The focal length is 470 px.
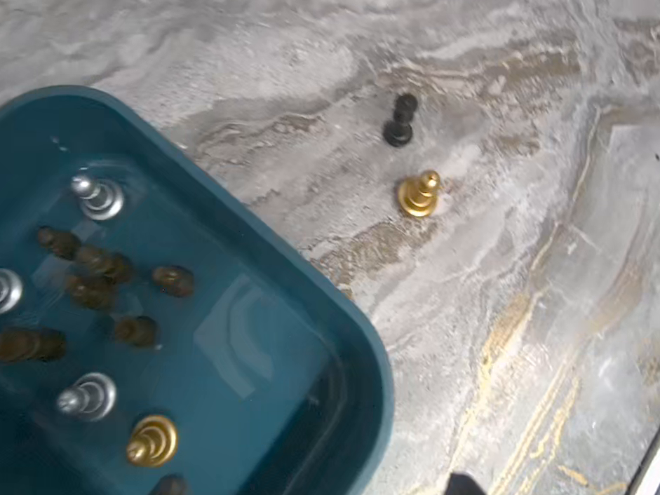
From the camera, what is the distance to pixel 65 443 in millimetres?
253

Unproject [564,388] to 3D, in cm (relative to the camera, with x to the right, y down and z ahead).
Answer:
(13.8, 7.8, 28.5)

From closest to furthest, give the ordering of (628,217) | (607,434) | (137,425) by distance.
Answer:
1. (137,425)
2. (607,434)
3. (628,217)

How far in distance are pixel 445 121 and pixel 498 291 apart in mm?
108

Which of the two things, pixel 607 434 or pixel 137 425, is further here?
pixel 607 434

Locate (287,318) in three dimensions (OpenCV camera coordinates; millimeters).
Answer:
(-25, 38, 276)

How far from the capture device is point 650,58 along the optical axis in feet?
1.097

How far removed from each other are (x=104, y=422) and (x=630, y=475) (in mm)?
300

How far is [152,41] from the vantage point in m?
0.308

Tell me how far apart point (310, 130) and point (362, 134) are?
3.4 centimetres

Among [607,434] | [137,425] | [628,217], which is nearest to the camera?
[137,425]

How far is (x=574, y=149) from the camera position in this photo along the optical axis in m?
0.315

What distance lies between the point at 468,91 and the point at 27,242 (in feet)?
0.955

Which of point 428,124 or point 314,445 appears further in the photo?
point 428,124

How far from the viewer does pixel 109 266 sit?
0.817 feet

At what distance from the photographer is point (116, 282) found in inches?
10.66

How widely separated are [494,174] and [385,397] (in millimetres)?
166

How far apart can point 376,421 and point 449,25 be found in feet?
0.825

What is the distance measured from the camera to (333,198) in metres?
0.297

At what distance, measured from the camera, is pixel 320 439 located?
26.4cm

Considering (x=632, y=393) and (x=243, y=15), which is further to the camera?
(x=243, y=15)

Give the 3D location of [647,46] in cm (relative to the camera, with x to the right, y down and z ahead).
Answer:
(22.4, -13.3, 33.6)

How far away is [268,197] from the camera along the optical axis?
11.56 inches
